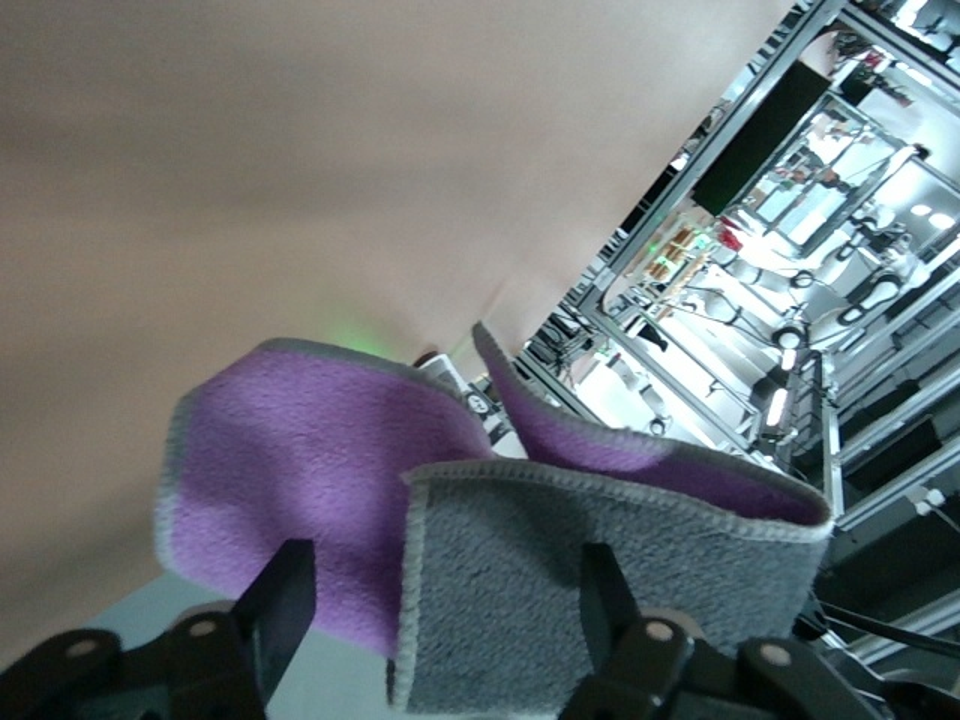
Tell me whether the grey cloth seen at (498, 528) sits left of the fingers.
No.
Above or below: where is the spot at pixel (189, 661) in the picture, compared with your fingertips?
Below.
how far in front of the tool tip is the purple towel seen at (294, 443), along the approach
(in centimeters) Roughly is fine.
2 cm.
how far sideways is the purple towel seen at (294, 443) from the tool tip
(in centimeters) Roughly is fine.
Left by 5 cm.
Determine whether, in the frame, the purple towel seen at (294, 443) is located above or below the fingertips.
Above.
